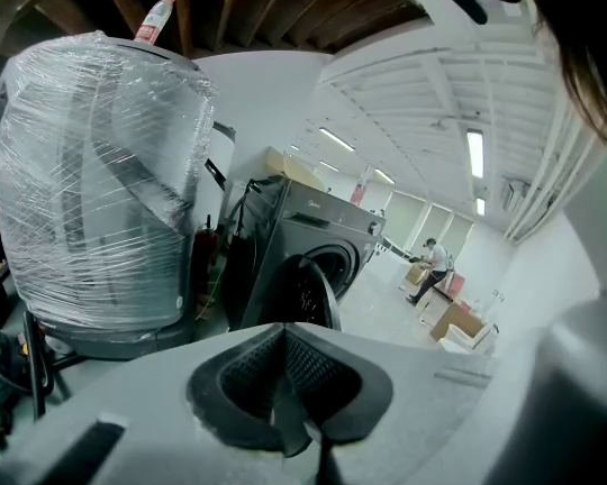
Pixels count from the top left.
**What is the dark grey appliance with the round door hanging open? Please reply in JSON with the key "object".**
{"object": "washing machine"}

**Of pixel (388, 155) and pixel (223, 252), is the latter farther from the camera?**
no

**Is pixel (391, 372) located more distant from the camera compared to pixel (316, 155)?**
no

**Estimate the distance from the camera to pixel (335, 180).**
5.91 m

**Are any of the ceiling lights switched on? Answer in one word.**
Yes

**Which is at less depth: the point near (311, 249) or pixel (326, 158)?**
the point near (311, 249)

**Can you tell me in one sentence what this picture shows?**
A gripper's-eye view of a white room with a front-loading washing machine standing open, a large plastic-wrapped object beside it, and a person among boxes in the background.

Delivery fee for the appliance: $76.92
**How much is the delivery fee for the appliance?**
The delivery fee is $76.92.

